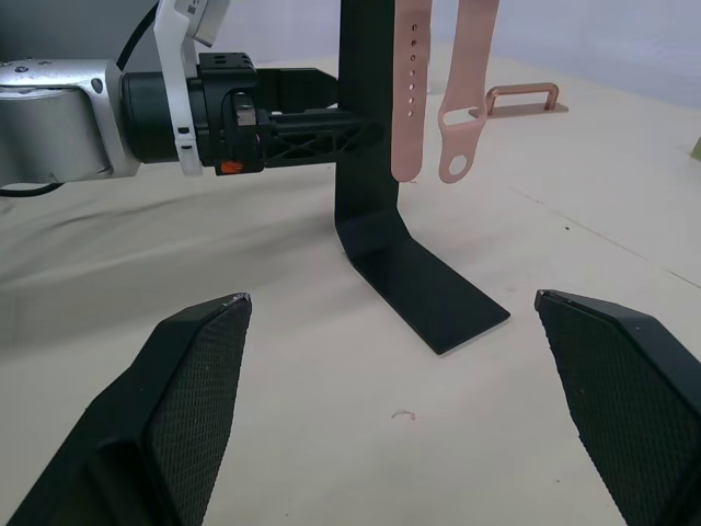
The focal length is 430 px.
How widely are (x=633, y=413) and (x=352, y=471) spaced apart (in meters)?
0.124

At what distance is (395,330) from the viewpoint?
23.5cm

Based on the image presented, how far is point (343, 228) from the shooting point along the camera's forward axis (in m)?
0.290

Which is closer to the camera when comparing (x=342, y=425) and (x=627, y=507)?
(x=627, y=507)

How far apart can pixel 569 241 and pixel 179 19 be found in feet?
0.911

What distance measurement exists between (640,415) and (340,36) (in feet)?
0.662

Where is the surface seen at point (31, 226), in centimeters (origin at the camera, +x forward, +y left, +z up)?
(30.8, 23.2, 2.4)

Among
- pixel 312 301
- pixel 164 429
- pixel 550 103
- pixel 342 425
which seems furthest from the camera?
pixel 550 103

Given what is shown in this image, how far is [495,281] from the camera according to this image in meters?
0.271

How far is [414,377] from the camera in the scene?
209mm

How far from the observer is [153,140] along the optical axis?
219mm

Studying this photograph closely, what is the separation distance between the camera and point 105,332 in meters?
0.227

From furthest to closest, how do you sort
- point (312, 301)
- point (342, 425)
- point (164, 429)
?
1. point (312, 301)
2. point (342, 425)
3. point (164, 429)

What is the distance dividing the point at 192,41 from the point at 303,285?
0.141 meters

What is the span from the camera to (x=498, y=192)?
1.204 feet

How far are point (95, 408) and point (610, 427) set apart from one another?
0.275 ft

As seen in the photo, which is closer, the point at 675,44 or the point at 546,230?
the point at 546,230

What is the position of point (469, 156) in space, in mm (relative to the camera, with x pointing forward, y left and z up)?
(242, -65, 58)

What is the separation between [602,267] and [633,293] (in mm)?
26

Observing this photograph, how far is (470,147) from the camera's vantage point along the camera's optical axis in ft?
0.783

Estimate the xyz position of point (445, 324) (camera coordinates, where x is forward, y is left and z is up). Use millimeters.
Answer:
(235, -50, -35)

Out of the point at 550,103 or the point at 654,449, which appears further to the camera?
the point at 550,103

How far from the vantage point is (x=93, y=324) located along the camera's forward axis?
9.11 inches
